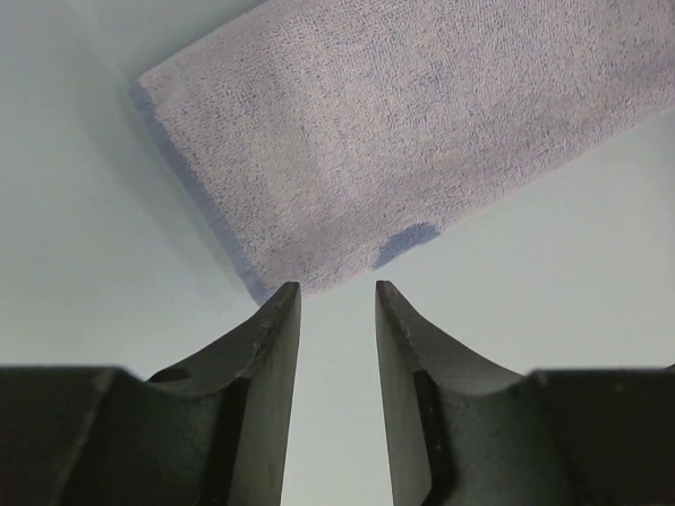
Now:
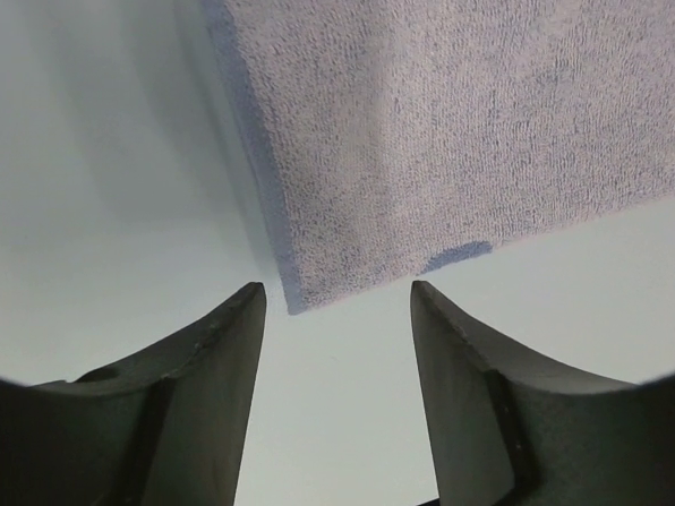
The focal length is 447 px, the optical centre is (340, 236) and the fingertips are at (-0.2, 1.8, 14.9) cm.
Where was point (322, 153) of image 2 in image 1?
[248, 180]
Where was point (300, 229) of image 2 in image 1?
[251, 245]
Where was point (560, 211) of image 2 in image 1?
[484, 181]
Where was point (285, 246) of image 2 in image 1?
[243, 262]
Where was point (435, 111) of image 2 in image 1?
[339, 127]
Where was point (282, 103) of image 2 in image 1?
[200, 148]
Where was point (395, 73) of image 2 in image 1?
[291, 106]
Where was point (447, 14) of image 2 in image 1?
[318, 51]
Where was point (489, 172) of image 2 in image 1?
[403, 164]
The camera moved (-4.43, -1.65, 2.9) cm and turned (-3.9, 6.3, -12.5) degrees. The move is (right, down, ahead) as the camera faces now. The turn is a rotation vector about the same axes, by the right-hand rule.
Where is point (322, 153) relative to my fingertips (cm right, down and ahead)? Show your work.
In image 1: (248, 180)
Lens distortion: small
Corrected for the turn = (248, 180) rotated by (3.9, -6.3, 12.5) degrees = (213, 122)
Parallax in x = 213 - 322 = -109 px
Pixels from centre = 213 - 340 = -127 px
Depth = (focal length * move right - pixels from centre * move ahead) / parallax = (447 * (-4.43) - (-127) * 2.9) / (-109) = (-1980.21 - (-368.3)) / (-109) = -1611.91 / (-109) = 14.8 cm
Right of the camera = (x - centre x) * depth / focal length = (322 - 340) * 14.8 / 447 = -0.6 cm
Down from the camera = (y - centre y) * depth / focal length = (153 - 236) * 14.8 / 447 = -2.7 cm
Offset = (right, down, depth) - fingertips = (-0.6, -2.7, 14.8) - (-0.2, 1.8, 14.9) = (-0.4, -4.5, -0.1) cm
Between the fingers? no
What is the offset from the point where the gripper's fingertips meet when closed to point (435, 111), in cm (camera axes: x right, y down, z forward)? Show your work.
In image 1: (339, 127)
Lens distortion: small
Corrected for the turn = (339, 127) rotated by (3.9, -6.3, 12.5) degrees = (317, 91)
Parallax in x = 317 - 435 = -118 px
Pixels from centre = 317 - 340 = -23 px
Depth = (focal length * move right - pixels from centre * move ahead) / parallax = (447 * (-4.43) - (-23) * 2.9) / (-118) = (-1980.21 - (-66.7)) / (-118) = -1913.51 / (-118) = 16.2 cm
Right of the camera = (x - centre x) * depth / focal length = (435 - 340) * 16.2 / 447 = 3.4 cm
Down from the camera = (y - centre y) * depth / focal length = (111 - 236) * 16.2 / 447 = -4.5 cm
Offset = (right, down, depth) - fingertips = (3.4, -4.5, 16.2) - (-0.2, 1.8, 14.9) = (3.6, -6.3, 1.3) cm
Between the fingers? no
